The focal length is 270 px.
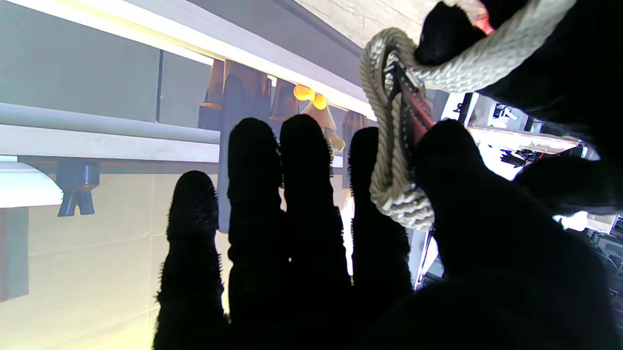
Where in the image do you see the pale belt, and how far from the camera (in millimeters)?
[394, 160], 96 millimeters

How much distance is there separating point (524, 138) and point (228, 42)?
293.3cm

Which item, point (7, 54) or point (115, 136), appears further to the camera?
point (115, 136)

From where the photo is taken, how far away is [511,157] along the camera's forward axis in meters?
2.814

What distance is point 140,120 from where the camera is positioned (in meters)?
0.303

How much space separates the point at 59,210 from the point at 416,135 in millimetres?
335

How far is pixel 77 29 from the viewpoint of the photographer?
25.3 cm

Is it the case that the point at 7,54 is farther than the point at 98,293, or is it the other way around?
the point at 98,293

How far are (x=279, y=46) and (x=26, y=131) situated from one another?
337 mm

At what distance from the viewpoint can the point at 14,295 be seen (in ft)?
0.800

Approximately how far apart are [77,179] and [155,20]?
7.63 inches

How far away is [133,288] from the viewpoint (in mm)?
322

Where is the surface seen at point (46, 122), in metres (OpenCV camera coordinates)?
(-0.248, -0.050, 0.245)

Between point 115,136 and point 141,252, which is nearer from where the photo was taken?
point 115,136

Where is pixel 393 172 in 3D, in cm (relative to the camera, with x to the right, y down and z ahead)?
(3.0, -0.1, 9.5)

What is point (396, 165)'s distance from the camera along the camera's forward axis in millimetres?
95

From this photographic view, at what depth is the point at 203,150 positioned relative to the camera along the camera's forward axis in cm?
36.3

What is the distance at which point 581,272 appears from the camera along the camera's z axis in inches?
1.80
